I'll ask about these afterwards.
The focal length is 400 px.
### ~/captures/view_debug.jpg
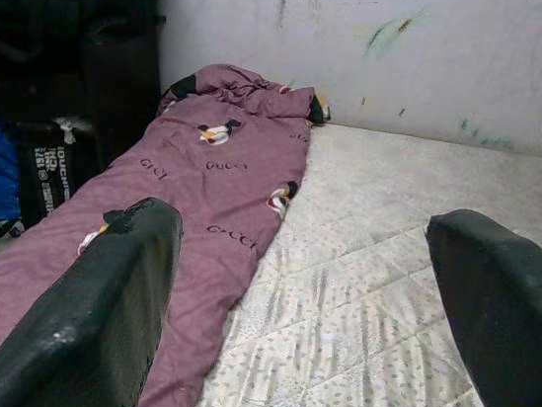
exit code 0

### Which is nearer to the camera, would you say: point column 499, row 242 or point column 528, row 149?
Point column 499, row 242

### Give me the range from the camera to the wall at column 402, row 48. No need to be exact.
114 cm

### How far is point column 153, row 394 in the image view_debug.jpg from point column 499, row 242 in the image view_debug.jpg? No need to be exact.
46 cm

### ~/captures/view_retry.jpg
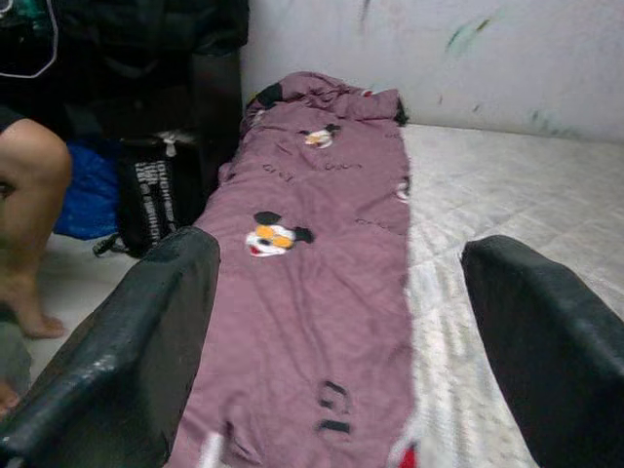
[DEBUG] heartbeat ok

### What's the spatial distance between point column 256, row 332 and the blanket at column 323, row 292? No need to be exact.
13 cm

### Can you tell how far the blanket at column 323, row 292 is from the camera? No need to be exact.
63 cm

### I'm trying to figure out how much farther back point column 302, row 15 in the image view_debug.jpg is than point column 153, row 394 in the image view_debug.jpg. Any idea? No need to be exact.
72 cm

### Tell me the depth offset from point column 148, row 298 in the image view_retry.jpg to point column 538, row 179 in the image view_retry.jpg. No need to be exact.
96 cm

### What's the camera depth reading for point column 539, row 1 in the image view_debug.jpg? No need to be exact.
102 cm

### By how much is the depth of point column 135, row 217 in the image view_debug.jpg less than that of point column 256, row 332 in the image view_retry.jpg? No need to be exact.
47 cm

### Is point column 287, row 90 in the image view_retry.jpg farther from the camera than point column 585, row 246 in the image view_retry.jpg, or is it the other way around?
Point column 287, row 90 in the image view_retry.jpg

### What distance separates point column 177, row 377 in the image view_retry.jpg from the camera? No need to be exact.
7 cm

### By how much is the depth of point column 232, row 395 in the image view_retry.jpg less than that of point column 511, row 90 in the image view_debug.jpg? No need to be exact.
66 cm

